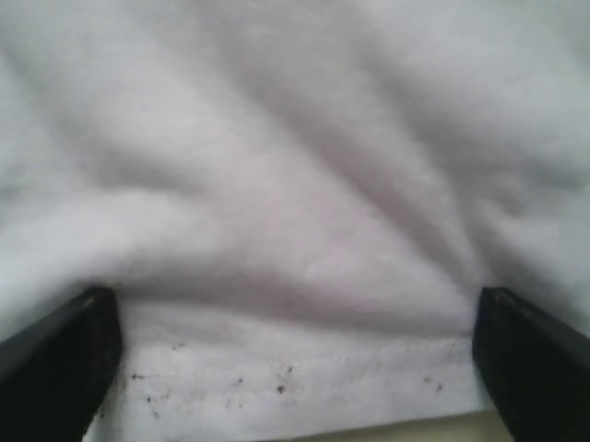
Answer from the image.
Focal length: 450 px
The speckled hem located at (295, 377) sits 117 mm from the camera.
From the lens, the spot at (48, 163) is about 108 mm away.
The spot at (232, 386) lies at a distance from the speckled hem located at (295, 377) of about 16 mm.
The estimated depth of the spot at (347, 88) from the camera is 104 mm.
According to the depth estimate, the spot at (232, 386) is 117 mm from the camera.
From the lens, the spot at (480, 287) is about 114 mm away.
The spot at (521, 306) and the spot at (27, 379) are 101 mm apart.
